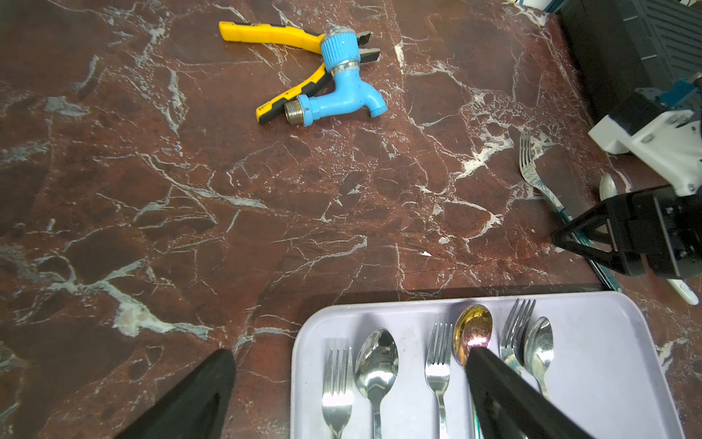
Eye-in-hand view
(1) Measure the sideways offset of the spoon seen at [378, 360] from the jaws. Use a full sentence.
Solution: The lateral shift required before the jaws line up with the spoon seen at [378, 360] is 2.2 centimeters to the right.
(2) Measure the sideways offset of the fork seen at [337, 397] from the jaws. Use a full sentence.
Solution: The lateral shift required before the jaws line up with the fork seen at [337, 397] is 1.0 centimeters to the left.
